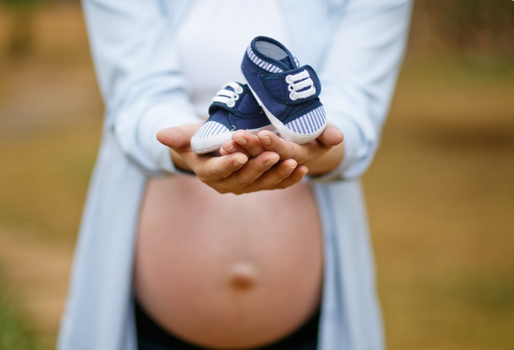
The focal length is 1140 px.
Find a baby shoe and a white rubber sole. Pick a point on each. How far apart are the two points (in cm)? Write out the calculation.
Baby shoe: pixel (285, 90), depth: about 102.2 cm
White rubber sole: pixel (219, 140), depth: about 101.0 cm
Difference across the image: about 7.4 cm
Depth difference = 102.2 - 101.0 = 1.2 cm
Distance = sqrt(difference across the image^2 + depth difference^2) = sqrt(7.4^2 + 1.2^2) = 7.5 cm
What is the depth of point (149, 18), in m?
1.21
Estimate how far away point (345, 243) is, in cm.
124.1
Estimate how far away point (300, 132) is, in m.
1.02
